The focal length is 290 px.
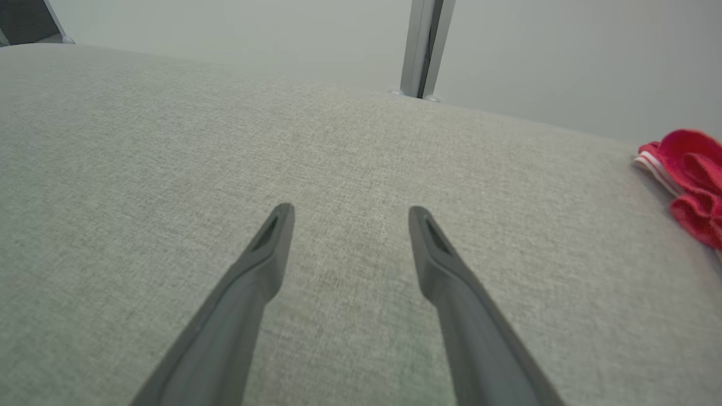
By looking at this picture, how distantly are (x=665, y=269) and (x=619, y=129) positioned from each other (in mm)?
453

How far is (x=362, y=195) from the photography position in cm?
15.7

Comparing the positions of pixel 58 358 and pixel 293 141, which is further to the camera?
pixel 293 141

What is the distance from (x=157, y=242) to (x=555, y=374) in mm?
166

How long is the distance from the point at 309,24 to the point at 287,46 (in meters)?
0.068

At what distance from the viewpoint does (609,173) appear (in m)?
0.197

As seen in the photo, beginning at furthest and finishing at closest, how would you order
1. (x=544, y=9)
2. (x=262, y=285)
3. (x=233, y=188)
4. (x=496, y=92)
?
(x=496, y=92), (x=544, y=9), (x=233, y=188), (x=262, y=285)

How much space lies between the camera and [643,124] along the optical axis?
447 mm

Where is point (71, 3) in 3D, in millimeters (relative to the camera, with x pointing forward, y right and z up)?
(680, -748, 515)

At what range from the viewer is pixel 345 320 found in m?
0.109

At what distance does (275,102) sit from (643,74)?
52.0 cm

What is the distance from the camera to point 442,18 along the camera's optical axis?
1.499ft

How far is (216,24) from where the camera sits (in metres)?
0.584

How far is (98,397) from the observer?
0.285 feet

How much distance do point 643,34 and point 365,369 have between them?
556mm

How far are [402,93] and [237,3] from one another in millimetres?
363

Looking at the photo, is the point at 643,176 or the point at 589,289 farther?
the point at 643,176

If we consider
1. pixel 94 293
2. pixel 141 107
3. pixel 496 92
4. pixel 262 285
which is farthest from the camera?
pixel 496 92

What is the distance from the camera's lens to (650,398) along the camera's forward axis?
0.096 meters

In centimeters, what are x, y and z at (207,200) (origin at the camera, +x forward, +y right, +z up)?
(14.7, -7.9, 0.1)

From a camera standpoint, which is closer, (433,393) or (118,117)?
(433,393)

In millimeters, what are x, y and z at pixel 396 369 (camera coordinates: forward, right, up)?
(99, 12, -56)

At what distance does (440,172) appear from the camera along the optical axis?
17.8 cm
